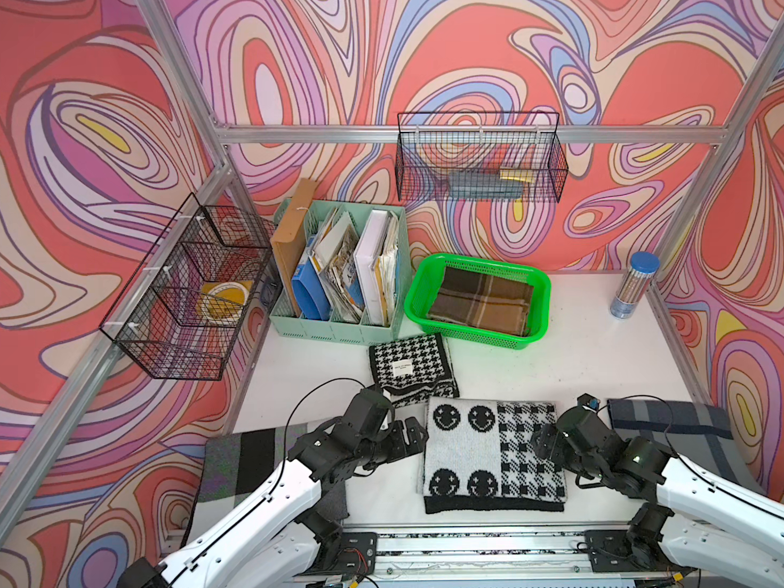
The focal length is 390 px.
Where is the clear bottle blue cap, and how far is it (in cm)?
(644, 264), 98.1 cm
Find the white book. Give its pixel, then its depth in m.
(376, 251), 0.906 m
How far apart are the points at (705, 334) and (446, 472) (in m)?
0.758
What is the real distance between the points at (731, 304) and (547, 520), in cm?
65.5
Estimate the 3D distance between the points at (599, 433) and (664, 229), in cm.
78.5
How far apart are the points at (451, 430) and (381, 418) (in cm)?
26.4
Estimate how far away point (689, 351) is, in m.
1.093
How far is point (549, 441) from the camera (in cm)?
74.7
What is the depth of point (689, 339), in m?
1.094
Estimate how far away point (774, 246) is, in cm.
79.7
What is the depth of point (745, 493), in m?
0.498
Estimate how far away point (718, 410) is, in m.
0.954
